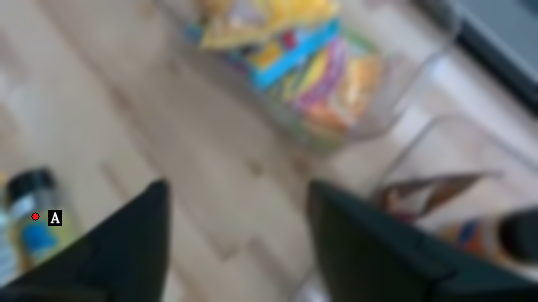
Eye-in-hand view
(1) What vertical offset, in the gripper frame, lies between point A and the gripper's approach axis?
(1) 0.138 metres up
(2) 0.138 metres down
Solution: (2) 0.138 metres down
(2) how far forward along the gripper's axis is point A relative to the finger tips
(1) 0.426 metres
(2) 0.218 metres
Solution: (2) 0.218 metres
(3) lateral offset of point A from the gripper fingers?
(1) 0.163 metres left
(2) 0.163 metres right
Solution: (1) 0.163 metres left
